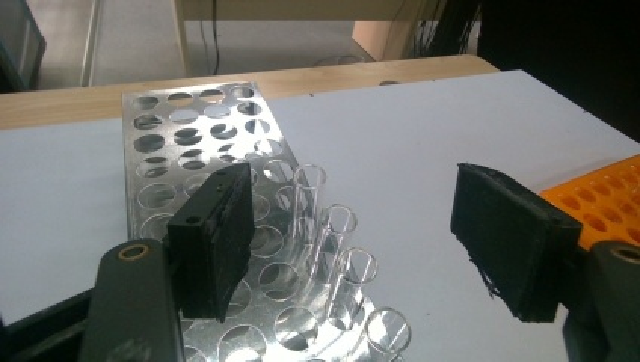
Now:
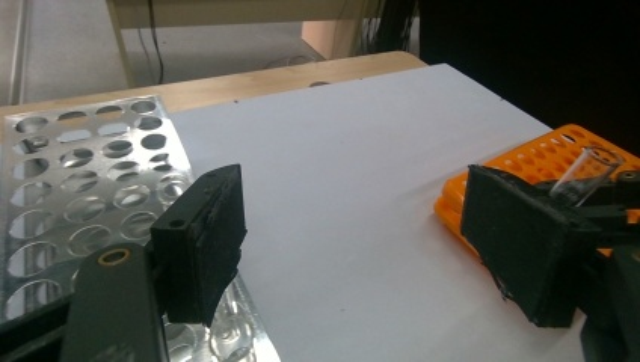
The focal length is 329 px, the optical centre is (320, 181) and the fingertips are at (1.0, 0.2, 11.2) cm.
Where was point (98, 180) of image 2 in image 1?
[209, 159]
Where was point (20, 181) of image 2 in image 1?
[142, 154]
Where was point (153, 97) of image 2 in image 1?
[249, 83]
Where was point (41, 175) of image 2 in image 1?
[159, 150]
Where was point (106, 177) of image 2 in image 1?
[215, 157]
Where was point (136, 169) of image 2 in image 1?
[241, 152]
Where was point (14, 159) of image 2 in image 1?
[134, 133]
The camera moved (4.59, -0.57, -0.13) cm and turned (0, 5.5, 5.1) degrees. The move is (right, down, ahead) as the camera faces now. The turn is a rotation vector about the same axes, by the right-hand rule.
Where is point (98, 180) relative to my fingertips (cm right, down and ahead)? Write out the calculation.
Same point in image 1: (209, 159)
Lens distortion: small
With the camera's turn undone = (209, 159) rotated by (0, -5.5, -5.1) degrees = (171, 170)
Shift in x = 171 − 98 = 73 px
Pixels from centre = 171 − 320 = -149 px
Depth = (focal length × move right − pixels from centre × move ahead) ÷ shift = (329 × 4.59 − (-149) × (-0.13)) ÷ 73 = (1510.11 − 19.37) ÷ 73 = 1490.74 ÷ 73 = 20.4 cm
Right of the camera = (x − centre x) × depth ÷ focal length = (98 − 320) × 20.4 ÷ 329 = -13.8 cm
Down from the camera = (y − centre y) × depth ÷ focal length = (180 − 181) × 20.4 ÷ 329 = -0.1 cm
Offset = (right, down, depth) − fingertips = (-13.8, -0.1, 20.4) − (1.0, 0.2, 11.2) = (-14.8, -0.3, 9.2) cm
Between the fingers? no
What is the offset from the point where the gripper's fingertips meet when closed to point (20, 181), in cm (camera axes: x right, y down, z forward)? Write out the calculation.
Same point in image 1: (142, 154)
Lens distortion: small
With the camera's turn undone = (142, 154) rotated by (0, -5.5, -5.1) degrees = (97, 171)
Shift in x = 97 − 20 = 77 px
Pixels from centre = 97 − 320 = -223 px
Depth = (focal length × move right − pixels from centre × move ahead) ÷ shift = (329 × 4.59 − (-223) × (-0.13)) ÷ 77 = (1510.11 − 28.99) ÷ 77 = 1481.12 ÷ 77 = 19.2 cm
Right of the camera ≈ -17.7 cm
Down from the camera ≈ 0.0 cm
Offset = (right, down, depth) − fingertips = (-17.7, 0.0, 19.2) − (1.0, 0.2, 11.2) = (-18.7, -0.2, 8.0) cm
Between the fingers? no
